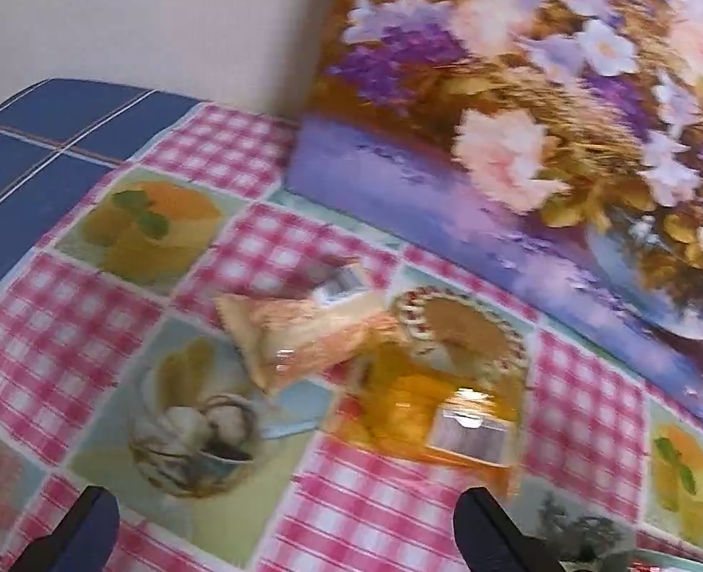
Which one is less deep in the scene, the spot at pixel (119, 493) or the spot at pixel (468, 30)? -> the spot at pixel (119, 493)
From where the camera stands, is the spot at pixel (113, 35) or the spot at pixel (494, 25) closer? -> the spot at pixel (494, 25)
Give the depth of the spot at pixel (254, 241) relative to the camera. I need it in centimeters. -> 31.3 cm
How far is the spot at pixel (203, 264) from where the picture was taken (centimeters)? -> 29.1 cm
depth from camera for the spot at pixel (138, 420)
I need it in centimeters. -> 21.0 cm
